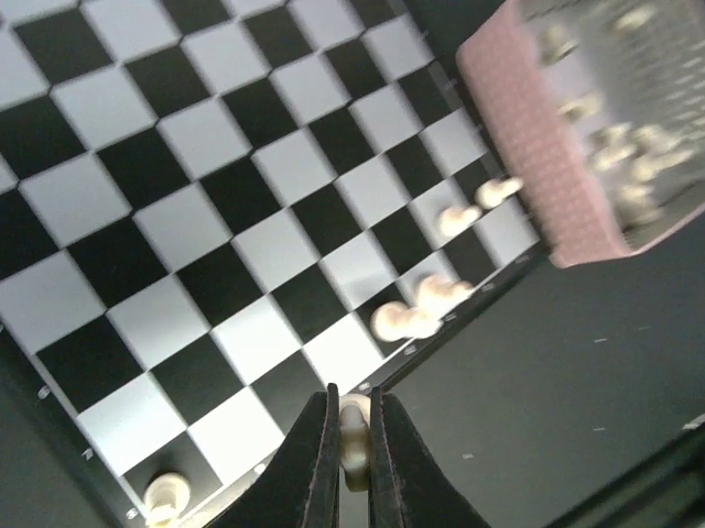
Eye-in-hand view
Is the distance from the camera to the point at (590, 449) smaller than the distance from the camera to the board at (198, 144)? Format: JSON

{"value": false}

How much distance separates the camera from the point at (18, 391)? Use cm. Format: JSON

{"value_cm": 17.3}

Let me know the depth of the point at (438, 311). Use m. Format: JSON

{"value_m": 0.241}

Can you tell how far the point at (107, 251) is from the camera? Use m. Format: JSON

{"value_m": 0.189}

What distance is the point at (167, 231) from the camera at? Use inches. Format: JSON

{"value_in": 7.8}

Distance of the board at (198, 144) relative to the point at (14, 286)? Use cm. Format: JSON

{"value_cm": 9.9}

